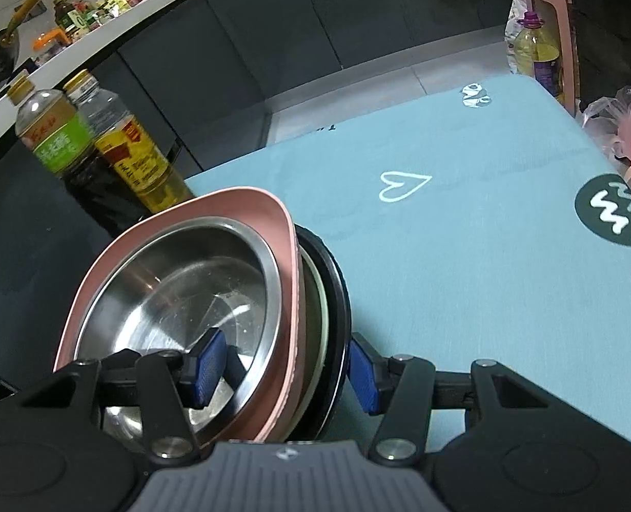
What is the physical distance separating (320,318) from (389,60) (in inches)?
66.84

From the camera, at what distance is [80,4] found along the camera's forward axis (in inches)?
46.45

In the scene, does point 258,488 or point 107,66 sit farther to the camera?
point 107,66

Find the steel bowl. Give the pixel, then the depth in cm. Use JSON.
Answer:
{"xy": [188, 295], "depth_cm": 18.8}

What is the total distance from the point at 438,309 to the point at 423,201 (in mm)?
106

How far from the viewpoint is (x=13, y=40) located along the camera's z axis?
580 mm

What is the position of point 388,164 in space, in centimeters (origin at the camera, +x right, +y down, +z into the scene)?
(7.3, -8.9, 36.2)

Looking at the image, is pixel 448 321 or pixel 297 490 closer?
pixel 297 490

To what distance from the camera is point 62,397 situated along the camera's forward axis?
7.1cm

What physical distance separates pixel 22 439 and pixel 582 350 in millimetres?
254

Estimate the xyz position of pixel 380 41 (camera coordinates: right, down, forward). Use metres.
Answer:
(0.300, -0.935, 1.470)

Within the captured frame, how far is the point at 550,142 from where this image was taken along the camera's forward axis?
0.954 ft

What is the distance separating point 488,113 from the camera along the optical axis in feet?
1.15

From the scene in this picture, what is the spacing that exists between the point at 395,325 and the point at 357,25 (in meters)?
1.56

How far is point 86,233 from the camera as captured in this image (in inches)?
23.26

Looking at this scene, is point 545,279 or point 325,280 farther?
point 545,279

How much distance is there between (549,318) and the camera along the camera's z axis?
20.6cm

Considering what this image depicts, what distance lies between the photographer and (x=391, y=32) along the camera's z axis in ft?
4.70
